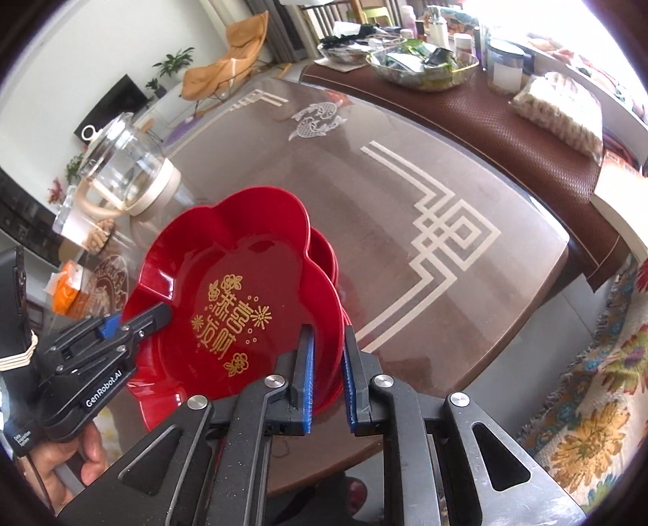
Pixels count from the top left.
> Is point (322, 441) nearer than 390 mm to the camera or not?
yes
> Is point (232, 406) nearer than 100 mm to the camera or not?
yes
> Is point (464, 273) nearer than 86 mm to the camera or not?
no
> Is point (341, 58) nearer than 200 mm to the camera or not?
no
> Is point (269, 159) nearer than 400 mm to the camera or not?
yes
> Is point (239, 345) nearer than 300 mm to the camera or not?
yes
